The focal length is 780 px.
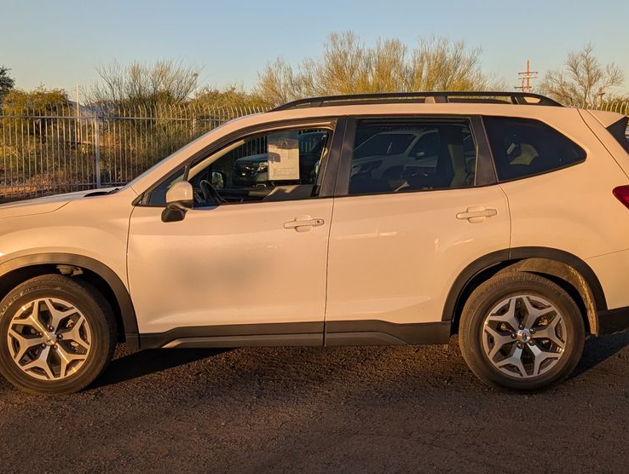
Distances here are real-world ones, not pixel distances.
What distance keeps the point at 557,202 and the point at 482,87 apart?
83.1 ft

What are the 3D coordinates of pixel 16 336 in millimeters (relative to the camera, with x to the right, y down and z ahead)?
(-1892, 630, 4898)

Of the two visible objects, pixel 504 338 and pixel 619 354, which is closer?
pixel 504 338

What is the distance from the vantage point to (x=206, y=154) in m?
5.10

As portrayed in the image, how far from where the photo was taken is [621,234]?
4986mm

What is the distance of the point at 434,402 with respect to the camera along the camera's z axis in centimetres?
483

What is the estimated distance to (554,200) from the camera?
5001 mm

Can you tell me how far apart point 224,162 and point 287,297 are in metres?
1.23

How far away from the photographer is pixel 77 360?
4.93m

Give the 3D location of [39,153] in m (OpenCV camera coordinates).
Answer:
(-6.95, -2.10, 19.47)

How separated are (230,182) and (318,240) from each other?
115cm

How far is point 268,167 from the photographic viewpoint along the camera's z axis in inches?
211

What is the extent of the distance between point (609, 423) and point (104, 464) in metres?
2.84

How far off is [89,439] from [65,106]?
58.3 feet

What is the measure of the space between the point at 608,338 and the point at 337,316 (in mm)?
2728

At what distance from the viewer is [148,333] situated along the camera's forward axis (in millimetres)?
4959

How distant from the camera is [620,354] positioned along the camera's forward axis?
5.93 metres

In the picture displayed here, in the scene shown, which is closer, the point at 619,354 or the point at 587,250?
the point at 587,250

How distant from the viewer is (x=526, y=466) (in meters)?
3.93

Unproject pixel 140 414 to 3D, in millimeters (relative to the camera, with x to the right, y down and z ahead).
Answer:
(-1048, 1068, 4660)
